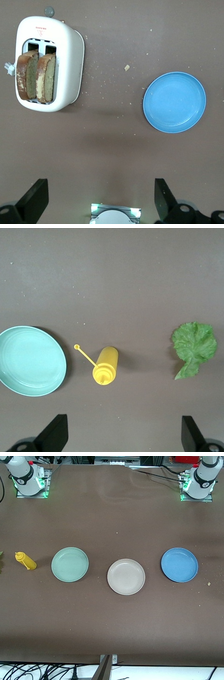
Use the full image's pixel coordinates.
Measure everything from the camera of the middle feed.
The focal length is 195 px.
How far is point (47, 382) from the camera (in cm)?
54.7
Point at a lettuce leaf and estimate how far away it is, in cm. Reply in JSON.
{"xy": [194, 348], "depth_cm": 51.6}
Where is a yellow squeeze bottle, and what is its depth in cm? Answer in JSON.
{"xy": [105, 366], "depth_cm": 39.4}
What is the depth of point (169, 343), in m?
0.528
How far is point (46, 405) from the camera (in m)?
0.577
